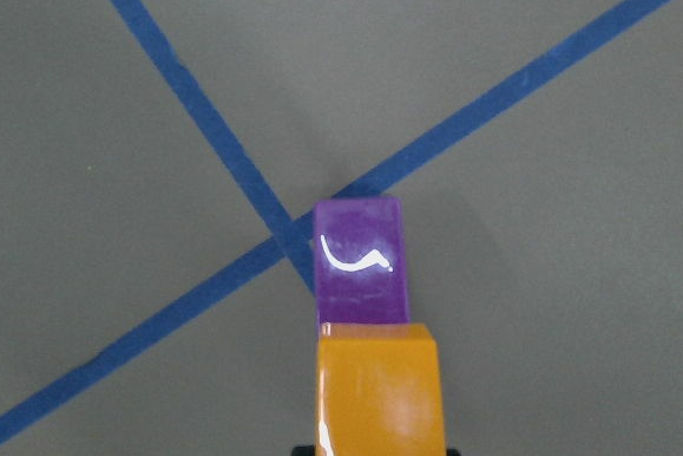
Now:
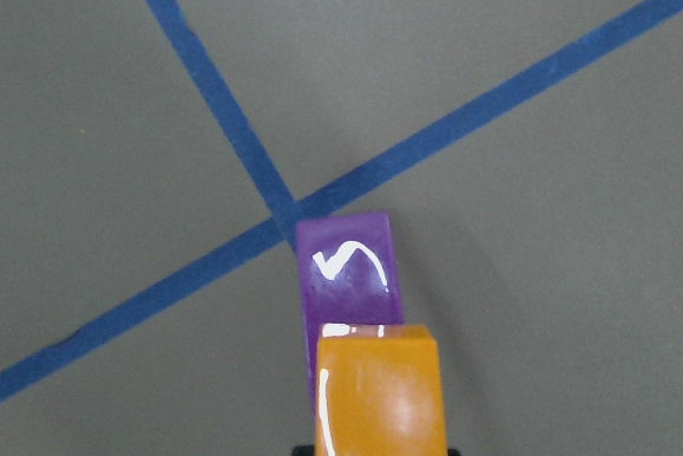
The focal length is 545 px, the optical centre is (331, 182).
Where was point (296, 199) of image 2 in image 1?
[293, 218]
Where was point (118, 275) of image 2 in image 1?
[134, 299]
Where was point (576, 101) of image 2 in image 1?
[548, 110]
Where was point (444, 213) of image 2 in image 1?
[431, 222]
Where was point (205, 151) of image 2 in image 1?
[205, 179]
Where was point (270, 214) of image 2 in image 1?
[271, 234]
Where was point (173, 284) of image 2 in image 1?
[186, 303]
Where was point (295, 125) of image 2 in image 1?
[287, 150]
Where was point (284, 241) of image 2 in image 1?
[286, 258]
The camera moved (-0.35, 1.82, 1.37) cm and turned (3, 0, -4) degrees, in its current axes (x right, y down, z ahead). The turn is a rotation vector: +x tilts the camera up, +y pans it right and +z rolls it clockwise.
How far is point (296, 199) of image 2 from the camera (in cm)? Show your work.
Match in image 1: (293, 218)
Lens distortion: small
Without the rotation = (293, 218) rotated by (-3, 0, 4) degrees = (289, 244)
Disparity in y = 244 - 199 = 45 px
Pixels from centre = 244 - 182 = 62 px
Depth = (focal length * move down - pixels from centre * move ahead) / disparity = (545 * 1.82 - 62 * 1.37) / 45 = (991.9 - 84.94) / 45 = 906.96 / 45 = 20.2 cm
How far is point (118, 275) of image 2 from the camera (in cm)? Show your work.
Match in image 1: (134, 299)
Lens distortion: small
Without the rotation = (134, 299) rotated by (-3, 0, 4) degrees = (123, 315)
Disparity in y = 315 - 275 = 40 px
Pixels from centre = 315 - 182 = 133 px
Depth = (focal length * move down - pixels from centre * move ahead) / disparity = (545 * 1.82 - 133 * 1.37) / 40 = (991.9 - 182.21) / 40 = 809.69 / 40 = 20.2 cm
